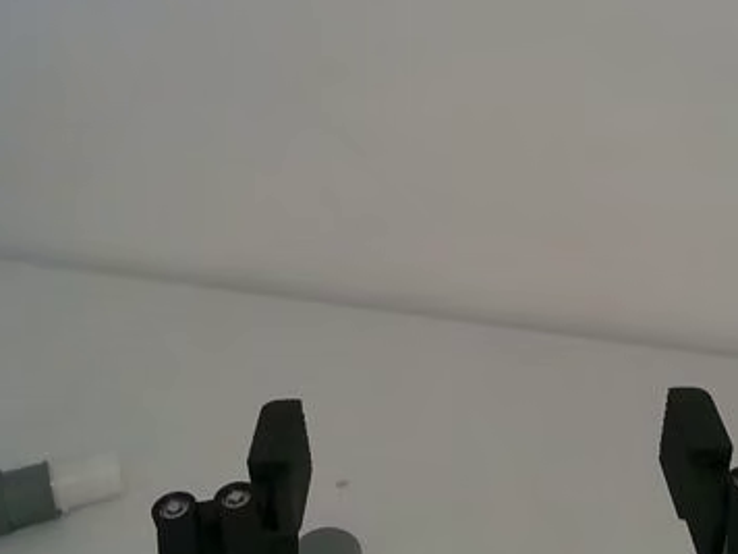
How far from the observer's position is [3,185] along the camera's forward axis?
21.37 inches

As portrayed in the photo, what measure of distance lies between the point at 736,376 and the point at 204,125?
0.330m

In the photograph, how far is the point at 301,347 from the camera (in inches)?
18.11

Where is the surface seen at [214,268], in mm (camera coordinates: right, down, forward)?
(-96, -4, 527)

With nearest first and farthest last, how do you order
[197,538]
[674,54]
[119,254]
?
[197,538], [674,54], [119,254]

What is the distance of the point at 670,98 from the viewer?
393mm

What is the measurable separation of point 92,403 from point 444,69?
0.245 metres

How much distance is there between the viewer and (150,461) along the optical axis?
1.256 ft

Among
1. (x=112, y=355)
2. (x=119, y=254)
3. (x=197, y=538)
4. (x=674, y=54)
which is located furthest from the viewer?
(x=119, y=254)

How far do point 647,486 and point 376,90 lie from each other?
0.243m

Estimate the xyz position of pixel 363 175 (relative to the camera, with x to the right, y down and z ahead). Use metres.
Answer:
(-0.002, -0.056, 0.466)

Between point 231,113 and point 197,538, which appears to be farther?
point 231,113

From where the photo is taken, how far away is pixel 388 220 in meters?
0.475

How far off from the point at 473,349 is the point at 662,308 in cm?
11.0

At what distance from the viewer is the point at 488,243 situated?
1.517ft

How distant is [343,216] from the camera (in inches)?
19.00

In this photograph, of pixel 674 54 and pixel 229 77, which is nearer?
pixel 674 54

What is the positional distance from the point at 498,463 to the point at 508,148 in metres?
0.166

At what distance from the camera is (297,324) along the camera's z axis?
1.571 feet

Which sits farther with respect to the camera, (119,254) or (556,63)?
(119,254)

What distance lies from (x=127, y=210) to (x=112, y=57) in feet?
0.312

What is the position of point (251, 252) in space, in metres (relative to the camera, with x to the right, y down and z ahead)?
(-0.071, -0.015, 0.514)

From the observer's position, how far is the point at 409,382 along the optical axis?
430mm
